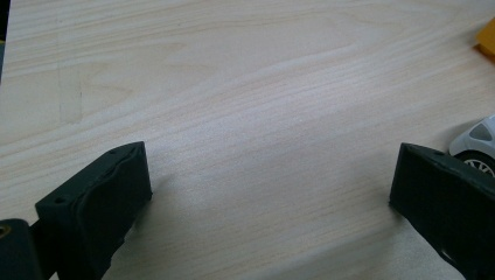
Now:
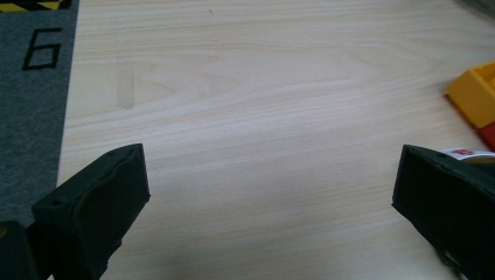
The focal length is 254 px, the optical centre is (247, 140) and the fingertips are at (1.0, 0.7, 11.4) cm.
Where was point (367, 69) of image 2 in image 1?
[370, 30]
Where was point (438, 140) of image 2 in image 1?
[479, 104]
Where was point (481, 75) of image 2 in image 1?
out of view
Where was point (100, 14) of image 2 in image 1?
[36, 14]
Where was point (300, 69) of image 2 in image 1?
[288, 42]
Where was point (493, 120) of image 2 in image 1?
out of view
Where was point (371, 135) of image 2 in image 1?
[392, 110]
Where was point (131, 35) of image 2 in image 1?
[75, 33]
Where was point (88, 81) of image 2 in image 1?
[22, 95]
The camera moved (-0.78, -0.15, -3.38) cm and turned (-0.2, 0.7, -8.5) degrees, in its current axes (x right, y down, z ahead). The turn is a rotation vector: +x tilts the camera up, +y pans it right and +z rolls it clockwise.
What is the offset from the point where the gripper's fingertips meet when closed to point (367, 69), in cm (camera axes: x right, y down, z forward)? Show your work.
Match in image 1: (370, 30)
Lens distortion: small
Without the rotation = (370, 30) rotated by (0.2, -0.7, 8.5) degrees = (381, 49)
Shift in y = 49 - 69 = -20 px
Pixels from centre = 49 - 140 = -91 px
Depth = (focal length * move down - pixels from centre * move ahead) / shift = (254 * (-0.15) - (-91) * (-3.38)) / (-20) = (-38.1 - 307.58) / (-20) = -345.68 / (-20) = 17.3 cm
Right of the camera = (x - centre x) * depth / focal length = (367 - 247) * 17.3 / 254 = 8.2 cm
Down from the camera = (y - centre y) * depth / focal length = (69 - 140) * 17.3 / 254 = -4.8 cm
Offset = (right, down, depth) - fingertips = (8.2, -4.8, 17.3) - (1.0, 0.7, 11.4) = (7.2, -5.5, 5.9) cm
Would the fingertips close on that exact spot? no
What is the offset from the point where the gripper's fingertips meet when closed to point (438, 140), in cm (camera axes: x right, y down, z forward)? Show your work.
Match in image 1: (479, 104)
Lens distortion: small
Without the rotation = (479, 104) rotated by (0.2, -0.7, 8.5) degrees = (476, 138)
Shift in x = 476 - 438 = 38 px
Pixels from centre = 476 - 247 = 229 px
Depth = (focal length * move right - pixels from centre * move ahead) / shift = (254 * (-0.78) - 229 * (-3.38)) / 38 = (-198.12 - (-774.02)) / 38 = 575.9 / 38 = 15.2 cm
Right of the camera ≈ 11.6 cm
Down from the camera ≈ 0.0 cm
Offset = (right, down, depth) - fingertips = (11.6, 0.0, 15.2) - (1.0, 0.7, 11.4) = (10.6, -0.7, 3.8) cm
Would the fingertips close on that exact spot? no
